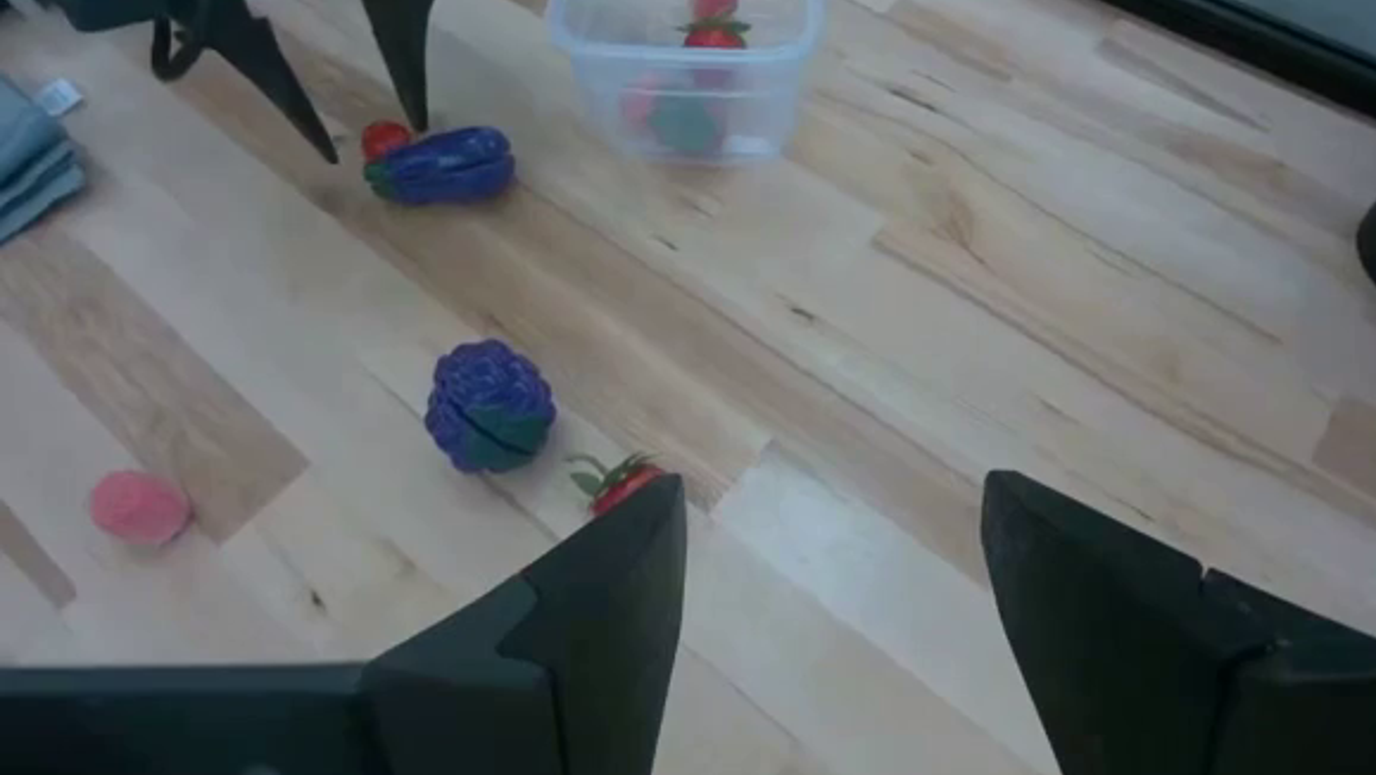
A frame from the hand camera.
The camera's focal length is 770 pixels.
### Would you mind estimating how wide one of the grapes is? Reply in plain English.
That'd be about 0.048 metres.

